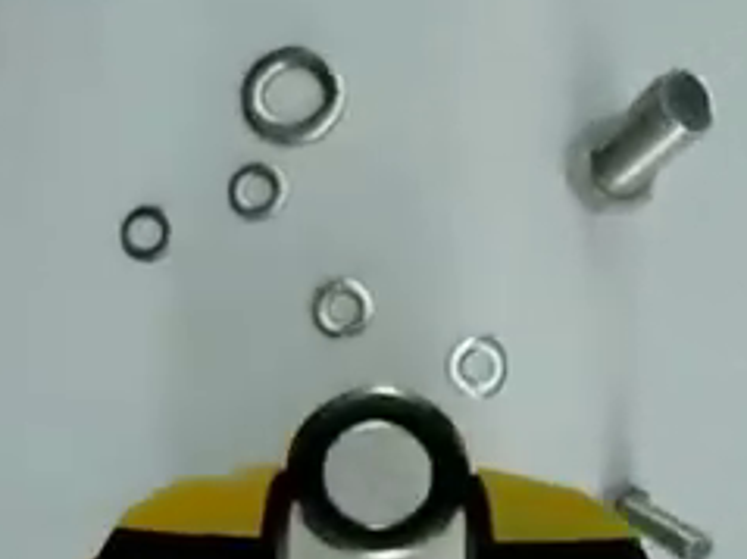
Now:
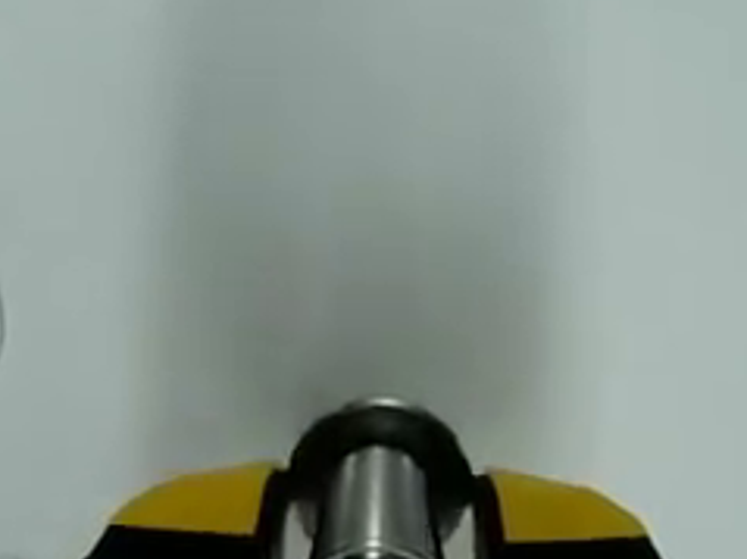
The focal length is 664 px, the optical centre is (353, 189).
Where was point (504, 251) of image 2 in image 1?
[652, 54]
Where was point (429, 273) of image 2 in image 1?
[615, 64]
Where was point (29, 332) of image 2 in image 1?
[362, 108]
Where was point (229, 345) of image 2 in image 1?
[507, 105]
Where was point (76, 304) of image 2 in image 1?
[399, 87]
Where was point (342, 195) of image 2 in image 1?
[561, 23]
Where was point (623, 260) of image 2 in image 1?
[714, 63]
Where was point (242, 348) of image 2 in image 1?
[514, 106]
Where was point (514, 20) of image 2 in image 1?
out of view
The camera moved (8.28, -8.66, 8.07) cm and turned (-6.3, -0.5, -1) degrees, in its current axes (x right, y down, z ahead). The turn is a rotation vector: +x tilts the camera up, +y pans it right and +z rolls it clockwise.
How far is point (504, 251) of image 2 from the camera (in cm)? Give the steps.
In image 1: (652, 54)
Lens distortion: too large to triangulate
Depth ≈ 14.0 cm
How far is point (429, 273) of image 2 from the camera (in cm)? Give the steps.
In image 1: (615, 64)
Lens distortion: too large to triangulate
Depth ≈ 14.0 cm
